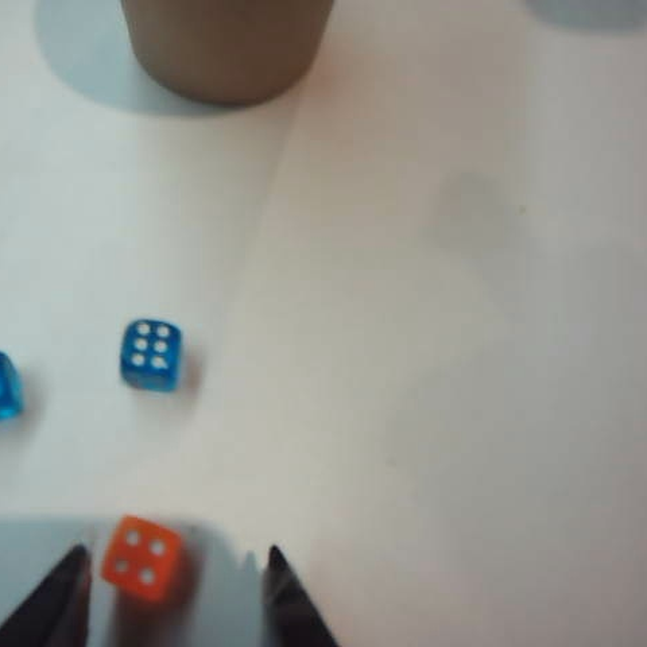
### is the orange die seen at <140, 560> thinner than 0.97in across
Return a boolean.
True

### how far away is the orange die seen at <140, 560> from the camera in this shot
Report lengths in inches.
4.3in.

